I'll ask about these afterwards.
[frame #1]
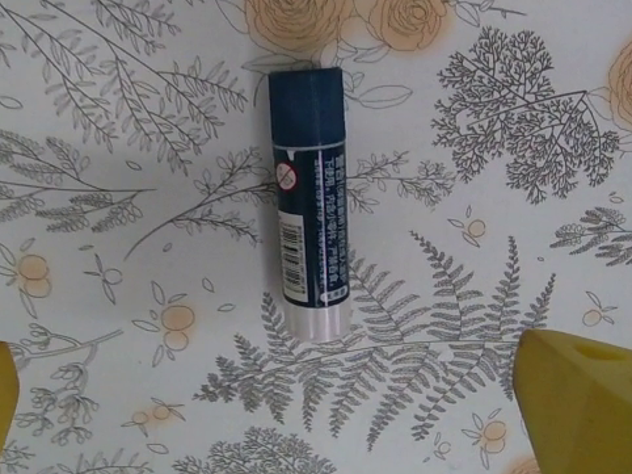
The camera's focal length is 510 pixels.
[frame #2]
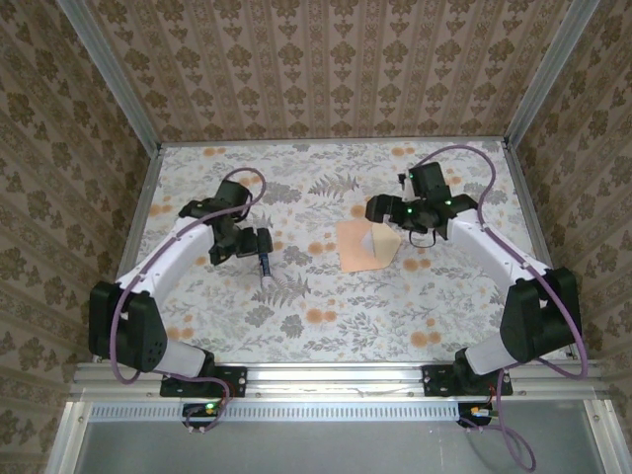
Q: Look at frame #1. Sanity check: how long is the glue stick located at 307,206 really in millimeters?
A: 95 mm.
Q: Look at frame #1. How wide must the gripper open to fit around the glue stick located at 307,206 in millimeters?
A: 23 mm.
